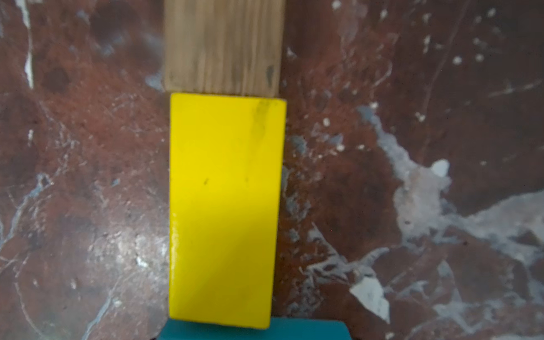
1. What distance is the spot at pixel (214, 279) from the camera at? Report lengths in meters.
The depth is 0.077m.
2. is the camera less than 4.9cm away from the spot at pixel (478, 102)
nope
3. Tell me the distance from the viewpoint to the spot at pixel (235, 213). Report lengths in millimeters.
Estimated at 76mm.
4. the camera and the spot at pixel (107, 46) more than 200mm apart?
nope
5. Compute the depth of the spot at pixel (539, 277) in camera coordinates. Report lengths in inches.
Close to 3.6in.
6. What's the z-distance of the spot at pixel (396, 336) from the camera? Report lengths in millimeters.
It's about 95mm away.
